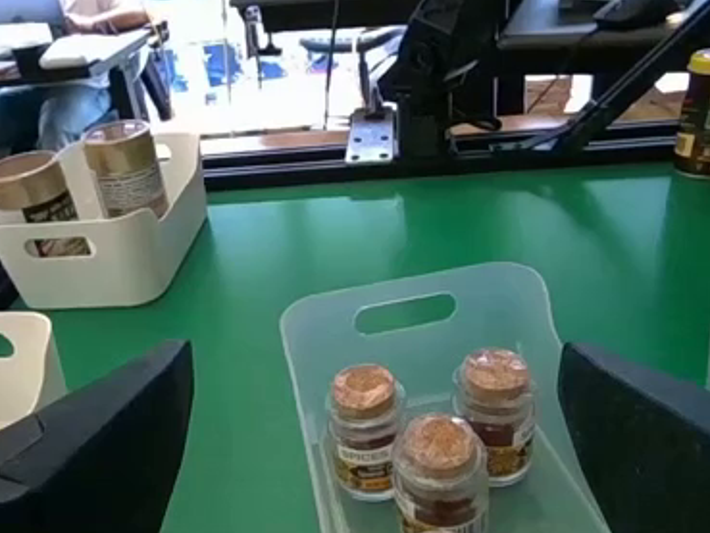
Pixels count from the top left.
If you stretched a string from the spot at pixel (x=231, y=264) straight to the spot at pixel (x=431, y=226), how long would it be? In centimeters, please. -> 18.2 cm
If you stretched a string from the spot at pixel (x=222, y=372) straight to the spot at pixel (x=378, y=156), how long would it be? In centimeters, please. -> 33.5 cm
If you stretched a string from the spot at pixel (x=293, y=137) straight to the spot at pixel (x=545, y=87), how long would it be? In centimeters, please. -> 42.8 cm
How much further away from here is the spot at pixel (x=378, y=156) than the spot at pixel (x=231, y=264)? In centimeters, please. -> 13.3 cm
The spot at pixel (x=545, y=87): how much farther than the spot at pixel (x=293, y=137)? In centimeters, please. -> 20.3 cm
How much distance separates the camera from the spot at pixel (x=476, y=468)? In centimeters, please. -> 25.6 cm
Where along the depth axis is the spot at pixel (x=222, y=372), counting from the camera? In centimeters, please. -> 41.4 cm
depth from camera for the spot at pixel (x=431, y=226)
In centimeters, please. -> 56.8 cm
